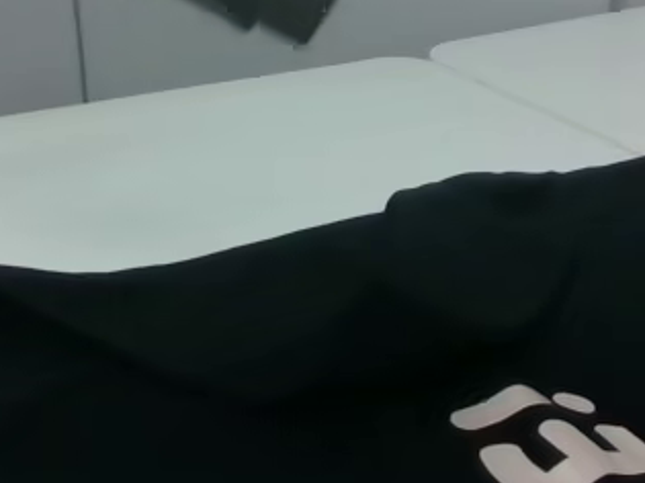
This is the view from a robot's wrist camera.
Query: Please identify which of point <68, 115> and point <408, 174> is nearest the camera.
1) point <408, 174> 2) point <68, 115>
Result: 1)
Query: Give me the depth of point <457, 78>.
1) 0.259m 2) 0.778m 3) 0.373m 4) 0.539m
Result: 2)
Query: From point <1, 211>, how far is point <643, 406>?
1) 0.325m 2) 0.534m 3) 0.876m
Result: 1)
Query: how far away is point <1, 211> from the camera in this shot
1) 0.601m 2) 1.009m
Result: 1)
Query: How far from point <621, 451> is point <457, 78>?
1) 0.188m 2) 0.413m
Result: 2)
Query: Distance, point <408, 174> to point <68, 115>?
1) 0.223m 2) 0.117m
Result: 1)
Query: I want to know how far point <89, 308> is from the camera.
1) 0.800m 2) 0.481m 3) 0.173m 4) 0.289m
Result: 2)
Query: What's the camera depth reading for point <643, 406>?
1) 0.094m 2) 0.425m 3) 0.905m 4) 0.199m
Result: 2)
